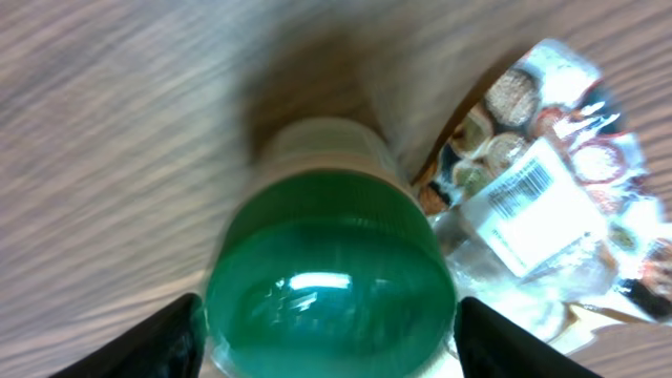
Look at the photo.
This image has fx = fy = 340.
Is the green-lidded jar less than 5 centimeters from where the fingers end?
Yes
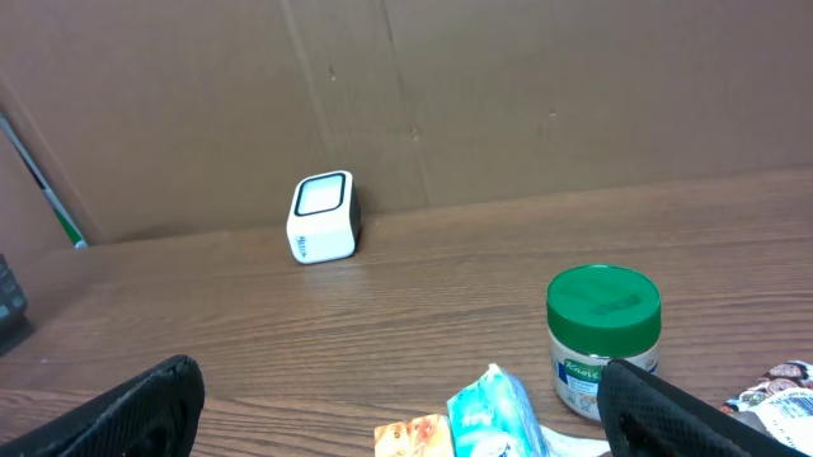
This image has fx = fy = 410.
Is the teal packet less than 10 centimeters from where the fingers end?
No
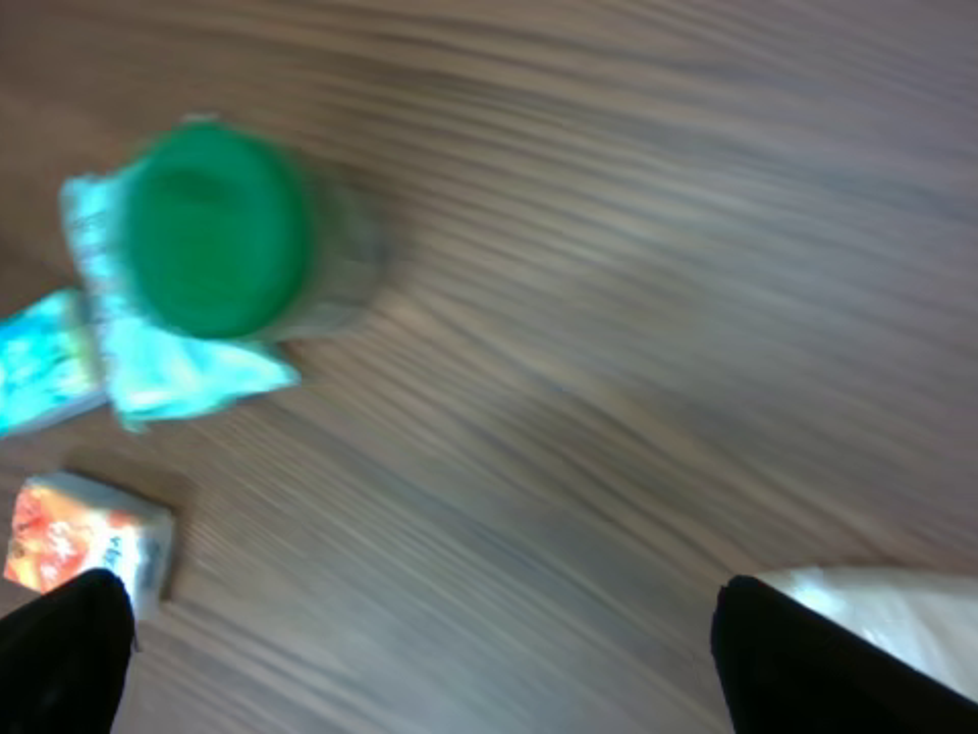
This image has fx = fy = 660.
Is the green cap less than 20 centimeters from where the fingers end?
Yes
